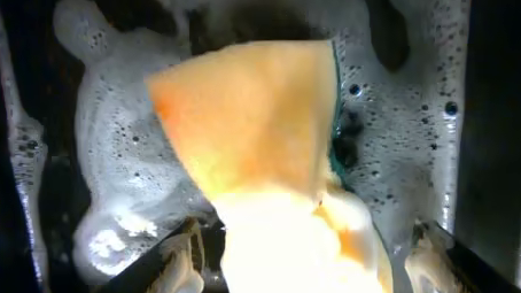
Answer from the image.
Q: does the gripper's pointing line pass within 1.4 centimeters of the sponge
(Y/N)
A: N
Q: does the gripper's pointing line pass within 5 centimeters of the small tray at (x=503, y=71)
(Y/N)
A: N
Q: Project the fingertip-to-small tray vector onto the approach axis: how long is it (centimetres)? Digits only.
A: 4.8
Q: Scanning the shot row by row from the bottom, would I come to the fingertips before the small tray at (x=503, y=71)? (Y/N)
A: Y
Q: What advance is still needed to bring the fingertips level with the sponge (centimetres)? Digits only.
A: 1.0
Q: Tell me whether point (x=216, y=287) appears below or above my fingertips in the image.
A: below
